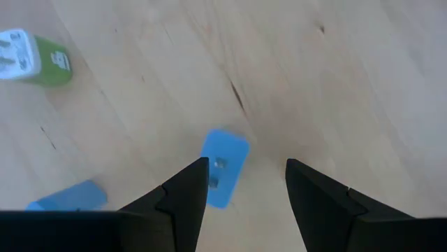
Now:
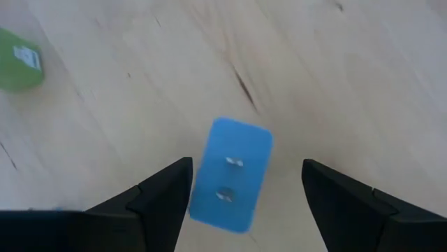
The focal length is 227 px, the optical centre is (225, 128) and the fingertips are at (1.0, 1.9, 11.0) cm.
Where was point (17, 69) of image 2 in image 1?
[53, 71]
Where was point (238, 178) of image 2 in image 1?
[222, 172]
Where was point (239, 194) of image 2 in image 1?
[222, 182]
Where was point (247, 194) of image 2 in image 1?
[228, 183]
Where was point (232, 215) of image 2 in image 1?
[217, 197]
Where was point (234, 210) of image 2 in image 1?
[218, 194]
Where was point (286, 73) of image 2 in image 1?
[271, 83]
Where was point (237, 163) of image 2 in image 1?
[219, 167]
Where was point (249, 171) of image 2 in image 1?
[231, 168]
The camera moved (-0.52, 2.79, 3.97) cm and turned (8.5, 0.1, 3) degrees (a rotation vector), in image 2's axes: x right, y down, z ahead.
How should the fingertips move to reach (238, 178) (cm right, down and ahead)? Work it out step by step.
In image 1: (222, 172)
Lens distortion: small
Without the rotation = (222, 172) rotated by (-8.5, -0.1, -3) degrees = (225, 208)
Parallax in y = 208 - 178 = 30 px
Pixels from centre = 208 - 128 = 80 px
Depth = (focal length * move down - pixels from centre * move ahead) / parallax = (227 * 2.79 - 80 * 3.97) / 30 = (633.33 - 317.6) / 30 = 315.73 / 30 = 10.5 cm
Right of the camera = (x - centre x) * depth / focal length = (238 - 225) * 10.5 / 227 = 0.6 cm
Down from the camera = (y - centre y) * depth / focal length = (178 - 128) * 10.5 / 227 = 2.3 cm
Offset = (right, down, depth) - fingertips = (0.6, 2.3, 10.5) - (1.0, 1.9, 11.0) = (-0.4, 0.4, -0.5) cm
Between the fingers? yes
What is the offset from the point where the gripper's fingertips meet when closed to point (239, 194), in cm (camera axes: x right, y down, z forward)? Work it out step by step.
In image 1: (222, 182)
Lens distortion: small
Without the rotation = (222, 182) rotated by (-8.5, -0.1, -3) degrees = (225, 219)
Parallax in y = 219 - 194 = 25 px
Pixels from centre = 219 - 128 = 91 px
Depth = (focal length * move down - pixels from centre * move ahead) / parallax = (227 * 2.79 - 91 * 3.97) / 25 = (633.33 - 361.27) / 25 = 272.06 / 25 = 10.9 cm
Right of the camera = (x - centre x) * depth / focal length = (239 - 225) * 10.9 / 227 = 0.7 cm
Down from the camera = (y - centre y) * depth / focal length = (194 - 128) * 10.9 / 227 = 3.2 cm
Offset = (right, down, depth) - fingertips = (0.7, 3.2, 10.9) - (1.0, 1.9, 11.0) = (-0.3, 1.3, -0.1) cm
Between the fingers? maybe
